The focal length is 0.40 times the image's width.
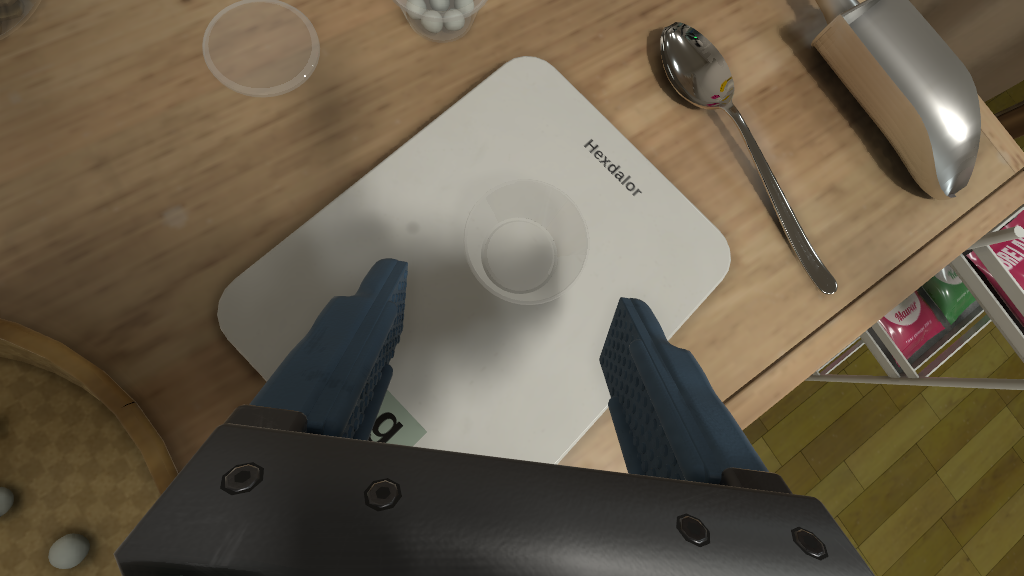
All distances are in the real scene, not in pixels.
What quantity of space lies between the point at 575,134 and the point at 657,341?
149mm

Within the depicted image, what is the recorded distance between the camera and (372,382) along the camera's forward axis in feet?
0.370

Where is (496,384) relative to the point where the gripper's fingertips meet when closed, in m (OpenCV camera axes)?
(-0.007, 0.038, 0.053)

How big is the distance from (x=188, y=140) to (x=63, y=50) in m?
0.082

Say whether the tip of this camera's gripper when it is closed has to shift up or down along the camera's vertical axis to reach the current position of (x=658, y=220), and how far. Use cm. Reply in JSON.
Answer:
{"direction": "up", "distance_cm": 4.6}

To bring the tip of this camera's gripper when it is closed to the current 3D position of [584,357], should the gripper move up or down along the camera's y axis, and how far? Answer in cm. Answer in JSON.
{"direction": "down", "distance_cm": 2.6}

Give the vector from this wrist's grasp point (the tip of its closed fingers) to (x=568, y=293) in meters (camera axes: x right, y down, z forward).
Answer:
(0.030, -0.006, 0.066)

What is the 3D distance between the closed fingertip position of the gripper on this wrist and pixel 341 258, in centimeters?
10.1

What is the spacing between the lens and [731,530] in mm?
61

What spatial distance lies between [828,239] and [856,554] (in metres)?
0.259

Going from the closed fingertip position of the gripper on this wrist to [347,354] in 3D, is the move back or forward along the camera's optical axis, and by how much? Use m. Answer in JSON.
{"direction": "back", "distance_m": 0.058}

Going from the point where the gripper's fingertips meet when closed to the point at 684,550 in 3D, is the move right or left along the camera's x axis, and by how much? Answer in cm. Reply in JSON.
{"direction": "right", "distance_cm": 2.4}

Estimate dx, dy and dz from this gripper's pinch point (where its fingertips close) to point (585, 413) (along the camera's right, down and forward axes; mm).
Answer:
(37, 52, 56)

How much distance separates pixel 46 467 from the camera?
7.48 inches

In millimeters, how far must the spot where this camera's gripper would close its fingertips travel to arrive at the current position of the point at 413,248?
82

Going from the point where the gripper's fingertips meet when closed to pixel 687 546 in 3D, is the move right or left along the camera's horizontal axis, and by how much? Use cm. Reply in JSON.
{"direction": "right", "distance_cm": 2.5}

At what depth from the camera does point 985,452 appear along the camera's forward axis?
113.1 centimetres

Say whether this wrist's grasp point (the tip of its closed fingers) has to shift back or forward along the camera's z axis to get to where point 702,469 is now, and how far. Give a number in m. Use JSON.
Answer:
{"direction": "back", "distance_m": 0.068}

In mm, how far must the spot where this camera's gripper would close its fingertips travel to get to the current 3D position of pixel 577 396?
79

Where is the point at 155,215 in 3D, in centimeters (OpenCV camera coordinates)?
(-18.2, -3.7, 21.8)
